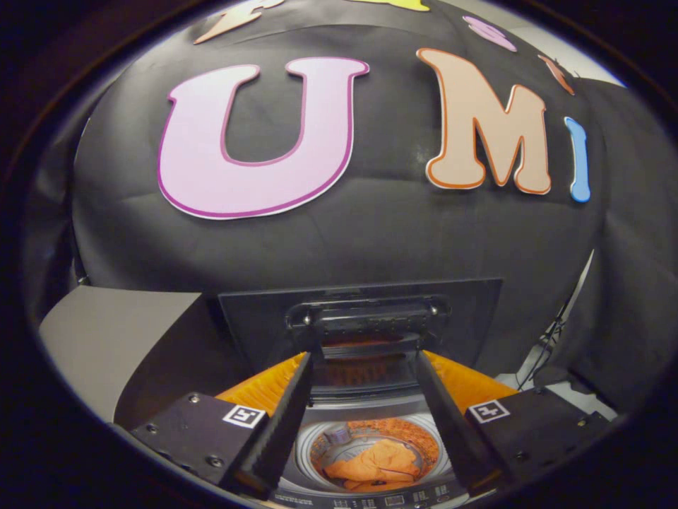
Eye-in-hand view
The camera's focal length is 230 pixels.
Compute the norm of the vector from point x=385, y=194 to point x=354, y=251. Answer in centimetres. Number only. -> 11.4
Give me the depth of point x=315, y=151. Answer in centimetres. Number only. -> 30.6
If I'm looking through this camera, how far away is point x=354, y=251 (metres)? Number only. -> 0.364
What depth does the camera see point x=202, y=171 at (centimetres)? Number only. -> 29.3
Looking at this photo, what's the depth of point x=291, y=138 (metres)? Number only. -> 0.297
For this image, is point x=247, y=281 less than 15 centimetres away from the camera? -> Nope.
